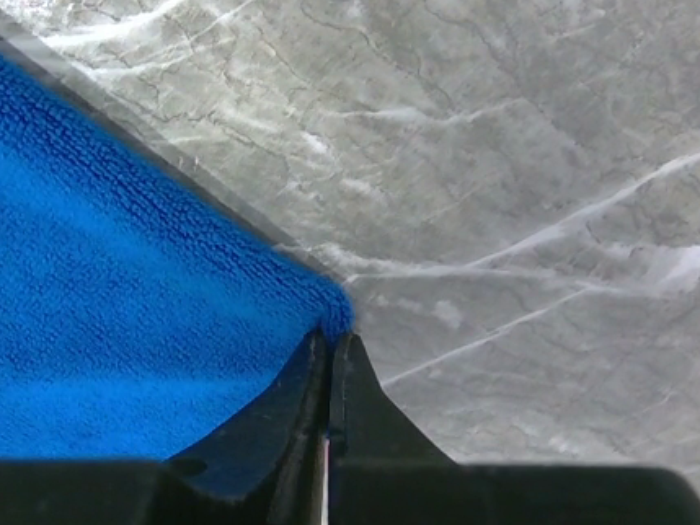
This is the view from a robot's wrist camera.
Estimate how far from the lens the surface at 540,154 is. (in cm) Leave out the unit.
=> 12.8
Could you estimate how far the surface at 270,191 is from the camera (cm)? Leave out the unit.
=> 12.9
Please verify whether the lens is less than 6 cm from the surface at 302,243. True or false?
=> False
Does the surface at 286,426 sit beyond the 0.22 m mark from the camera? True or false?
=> False
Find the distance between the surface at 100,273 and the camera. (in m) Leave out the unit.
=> 0.139
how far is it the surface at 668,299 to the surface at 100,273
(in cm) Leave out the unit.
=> 13.0
